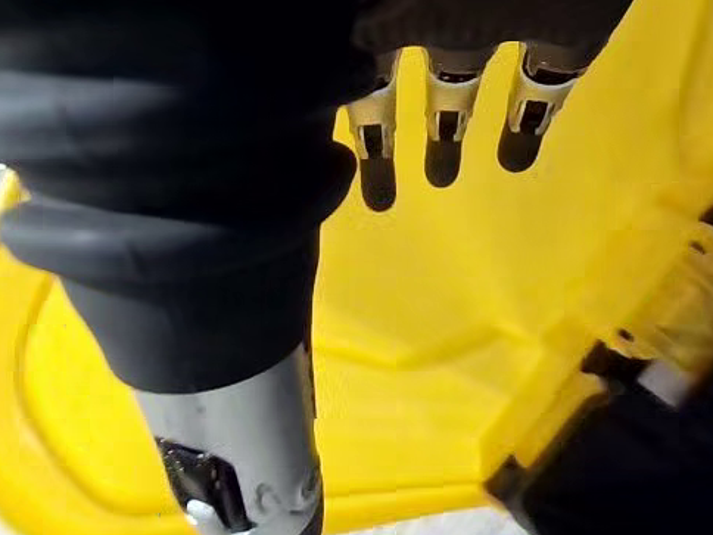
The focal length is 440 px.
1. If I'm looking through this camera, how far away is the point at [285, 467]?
~8.1 centimeters
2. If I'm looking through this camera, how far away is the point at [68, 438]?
~16.8 centimeters
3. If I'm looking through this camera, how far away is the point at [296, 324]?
~6.9 centimeters
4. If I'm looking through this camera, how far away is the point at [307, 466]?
~8.6 centimeters
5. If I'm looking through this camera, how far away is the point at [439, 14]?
~6.8 centimeters
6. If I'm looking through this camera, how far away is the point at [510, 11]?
~6.7 centimeters
